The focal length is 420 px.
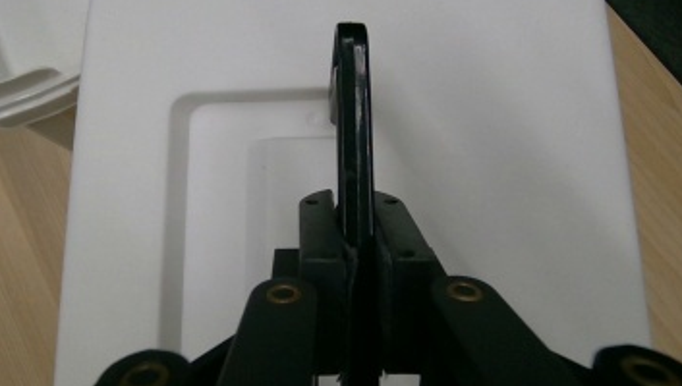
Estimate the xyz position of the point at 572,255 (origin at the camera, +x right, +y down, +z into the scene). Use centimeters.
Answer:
(6.3, 1.7, 11.9)

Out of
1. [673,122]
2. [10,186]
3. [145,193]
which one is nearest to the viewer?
[145,193]

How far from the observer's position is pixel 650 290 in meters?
0.33

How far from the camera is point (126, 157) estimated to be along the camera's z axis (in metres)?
0.12

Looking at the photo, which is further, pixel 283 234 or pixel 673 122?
pixel 673 122

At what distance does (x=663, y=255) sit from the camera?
332mm

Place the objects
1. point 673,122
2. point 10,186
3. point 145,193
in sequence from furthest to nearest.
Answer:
point 673,122 → point 10,186 → point 145,193

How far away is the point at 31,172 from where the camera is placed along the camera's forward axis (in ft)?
1.04

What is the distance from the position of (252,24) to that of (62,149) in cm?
27.2

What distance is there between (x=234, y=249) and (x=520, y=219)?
0.273 feet

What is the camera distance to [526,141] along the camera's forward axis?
0.13 meters

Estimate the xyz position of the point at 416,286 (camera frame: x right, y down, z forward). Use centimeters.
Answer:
(1.3, 1.6, 7.4)

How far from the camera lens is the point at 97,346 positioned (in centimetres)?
10.9

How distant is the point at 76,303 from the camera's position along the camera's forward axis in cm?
11.2

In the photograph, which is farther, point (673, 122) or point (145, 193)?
point (673, 122)

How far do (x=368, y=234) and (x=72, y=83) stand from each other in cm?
18.9

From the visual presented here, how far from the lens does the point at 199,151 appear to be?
0.428ft

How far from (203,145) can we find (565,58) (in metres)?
0.12

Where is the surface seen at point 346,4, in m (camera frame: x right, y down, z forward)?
(0.002, -0.062, 0.138)

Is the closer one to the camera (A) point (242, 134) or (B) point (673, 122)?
(A) point (242, 134)

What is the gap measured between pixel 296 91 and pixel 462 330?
0.09 meters

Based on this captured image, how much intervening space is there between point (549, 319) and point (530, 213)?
2.9 centimetres

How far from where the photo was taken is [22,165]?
318 millimetres
